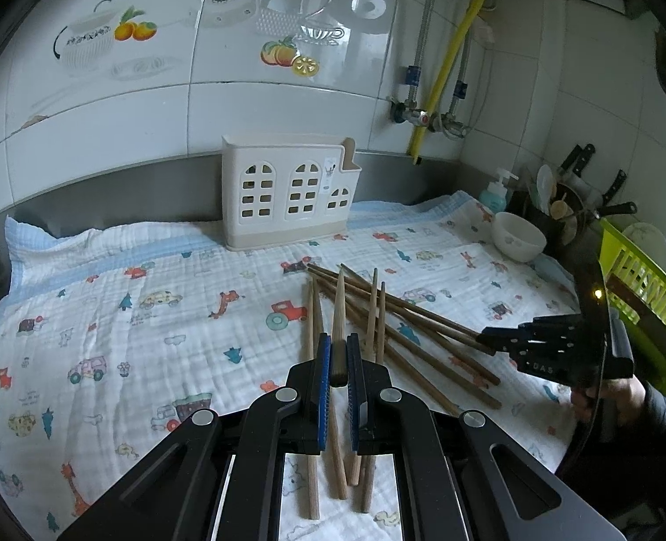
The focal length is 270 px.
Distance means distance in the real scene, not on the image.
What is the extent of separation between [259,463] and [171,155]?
0.407 metres

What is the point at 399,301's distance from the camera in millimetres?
294

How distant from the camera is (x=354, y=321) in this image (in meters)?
0.274

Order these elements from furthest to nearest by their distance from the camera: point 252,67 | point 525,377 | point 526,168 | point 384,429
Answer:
point 526,168 > point 252,67 > point 525,377 > point 384,429

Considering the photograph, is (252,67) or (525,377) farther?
(252,67)

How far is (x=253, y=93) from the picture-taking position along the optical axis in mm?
327

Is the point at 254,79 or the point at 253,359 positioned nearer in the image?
the point at 253,359

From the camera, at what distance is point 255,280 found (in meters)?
0.304

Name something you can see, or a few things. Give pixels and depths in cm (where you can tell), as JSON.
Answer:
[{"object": "green dish rack", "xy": [659, 299]}, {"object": "white bowl", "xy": [518, 237]}, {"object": "cream house-shaped utensil holder", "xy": [289, 195], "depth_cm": 33.3}, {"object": "printed cloth", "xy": [162, 305], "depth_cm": 24.5}, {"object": "soap bottle", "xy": [496, 195], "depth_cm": 51.6}]

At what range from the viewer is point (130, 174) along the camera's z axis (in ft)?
0.926

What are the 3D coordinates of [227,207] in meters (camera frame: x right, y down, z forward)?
(-0.130, -0.078, 0.313)

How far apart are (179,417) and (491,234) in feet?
1.977

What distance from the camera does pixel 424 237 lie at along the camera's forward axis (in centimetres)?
46.4

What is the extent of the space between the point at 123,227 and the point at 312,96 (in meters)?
0.350

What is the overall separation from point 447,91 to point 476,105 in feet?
0.487

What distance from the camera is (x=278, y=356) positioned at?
0.226 m

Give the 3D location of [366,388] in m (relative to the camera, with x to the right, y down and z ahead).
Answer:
(0.010, 0.037, 0.079)

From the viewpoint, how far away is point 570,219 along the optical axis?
1.493ft
